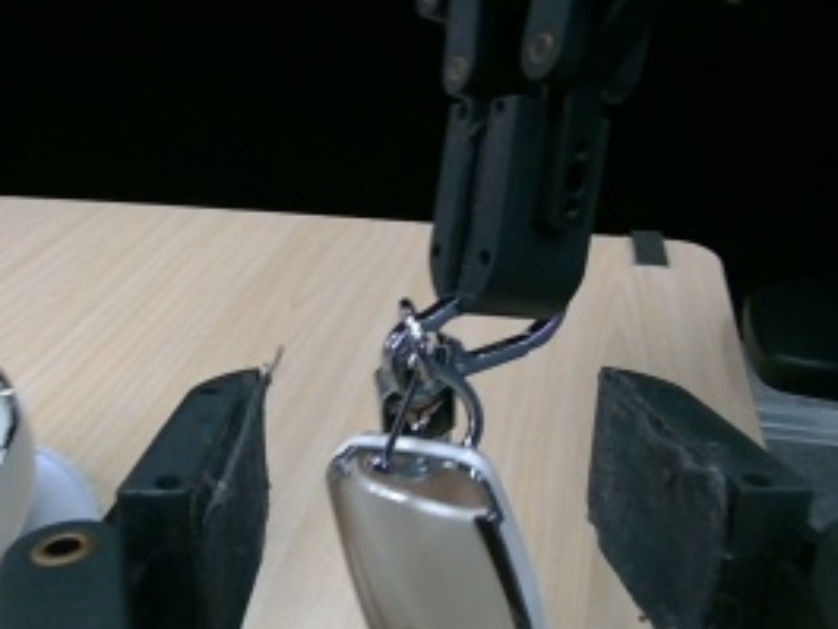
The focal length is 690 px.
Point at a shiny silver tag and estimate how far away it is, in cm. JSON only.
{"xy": [434, 551], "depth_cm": 12.8}
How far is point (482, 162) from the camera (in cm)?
12.3
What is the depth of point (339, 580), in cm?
26.4
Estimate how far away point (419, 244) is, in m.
0.479
